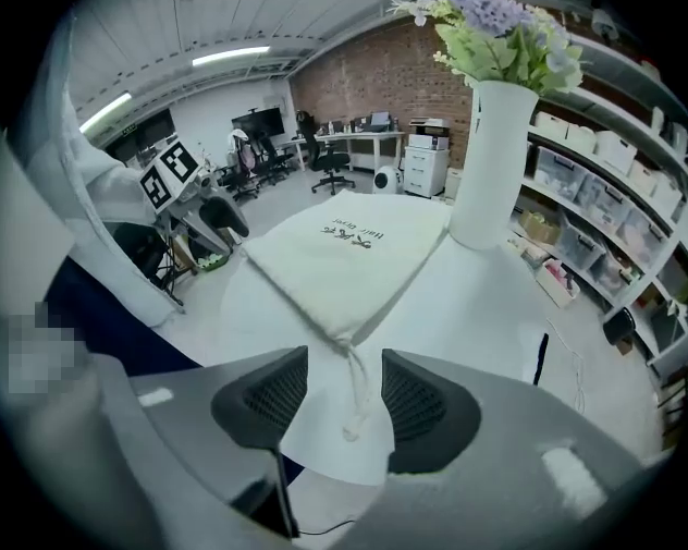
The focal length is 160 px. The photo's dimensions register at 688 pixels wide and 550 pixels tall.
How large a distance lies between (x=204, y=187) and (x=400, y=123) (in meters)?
2.805

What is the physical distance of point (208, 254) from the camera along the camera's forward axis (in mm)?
1229

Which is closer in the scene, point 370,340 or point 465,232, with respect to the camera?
point 370,340

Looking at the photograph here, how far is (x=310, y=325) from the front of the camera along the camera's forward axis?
179 mm

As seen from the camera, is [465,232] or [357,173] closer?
[465,232]

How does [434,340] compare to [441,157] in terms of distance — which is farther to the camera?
[441,157]

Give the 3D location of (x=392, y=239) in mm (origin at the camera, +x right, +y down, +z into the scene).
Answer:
(76, -56, 249)

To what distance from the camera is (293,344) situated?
0.165 metres

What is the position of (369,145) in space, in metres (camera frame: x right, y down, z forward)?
(0.458, -2.288, 2.420)

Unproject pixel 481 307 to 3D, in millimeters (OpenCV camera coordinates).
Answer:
(161, 40, 159)

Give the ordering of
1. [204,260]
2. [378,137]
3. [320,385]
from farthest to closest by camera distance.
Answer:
[378,137]
[204,260]
[320,385]

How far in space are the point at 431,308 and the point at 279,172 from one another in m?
4.452

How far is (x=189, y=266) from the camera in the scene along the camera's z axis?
1258 millimetres

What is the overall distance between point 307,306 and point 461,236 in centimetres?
25.2

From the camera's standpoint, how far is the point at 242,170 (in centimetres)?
221.8

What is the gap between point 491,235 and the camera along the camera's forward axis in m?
0.196

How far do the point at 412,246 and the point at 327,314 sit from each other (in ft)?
0.513

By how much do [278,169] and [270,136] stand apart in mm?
1030

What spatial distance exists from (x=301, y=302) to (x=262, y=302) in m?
0.065

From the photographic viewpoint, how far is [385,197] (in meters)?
0.363

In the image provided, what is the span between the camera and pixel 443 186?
72.26 inches

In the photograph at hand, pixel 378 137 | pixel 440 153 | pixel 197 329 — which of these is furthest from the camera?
pixel 378 137

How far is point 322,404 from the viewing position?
0.123 meters
